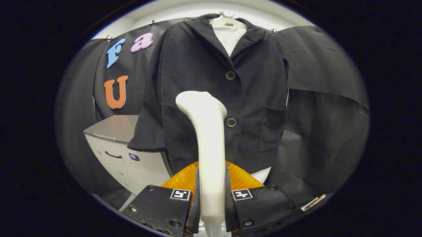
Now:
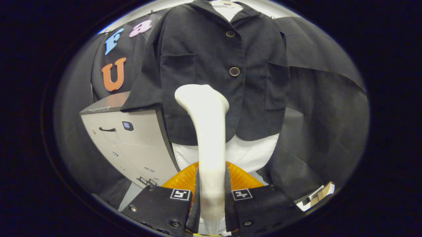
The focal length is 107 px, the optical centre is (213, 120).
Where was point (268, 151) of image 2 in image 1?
[261, 179]
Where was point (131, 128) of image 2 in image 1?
[137, 159]
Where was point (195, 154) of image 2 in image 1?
hidden
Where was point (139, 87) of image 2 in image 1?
[143, 125]
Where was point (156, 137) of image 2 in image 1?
[160, 168]
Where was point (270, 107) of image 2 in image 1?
[263, 149]
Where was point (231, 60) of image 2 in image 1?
[229, 110]
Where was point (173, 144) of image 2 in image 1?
hidden
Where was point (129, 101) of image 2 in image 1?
[135, 141]
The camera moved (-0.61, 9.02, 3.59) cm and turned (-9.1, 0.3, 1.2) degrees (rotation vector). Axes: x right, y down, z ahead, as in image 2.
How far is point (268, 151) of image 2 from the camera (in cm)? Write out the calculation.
Match in image 1: (261, 179)
Lens distortion: too large to triangulate
Estimated depth ~ 31.6 cm
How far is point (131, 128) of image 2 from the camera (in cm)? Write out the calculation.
Match in image 1: (137, 159)
Lens distortion: too large to triangulate
Estimated depth ~ 26.3 cm
